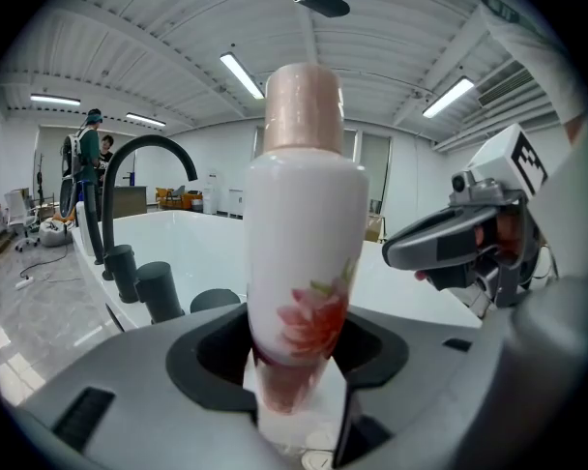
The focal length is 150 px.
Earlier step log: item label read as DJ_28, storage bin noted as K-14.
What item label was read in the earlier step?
DJ_28
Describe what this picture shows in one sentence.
A gripper holds a white bottle with a pink cap and a flower design over a white surface, with a second gripper device on the right and people standing in the background of a bright room.
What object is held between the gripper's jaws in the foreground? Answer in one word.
Bottle
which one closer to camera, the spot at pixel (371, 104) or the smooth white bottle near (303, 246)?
the smooth white bottle near (303, 246)
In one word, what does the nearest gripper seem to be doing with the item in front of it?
Grasping
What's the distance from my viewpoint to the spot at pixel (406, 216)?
10.4 feet
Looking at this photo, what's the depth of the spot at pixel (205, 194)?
12.8 feet
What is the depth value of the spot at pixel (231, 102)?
8.5 feet
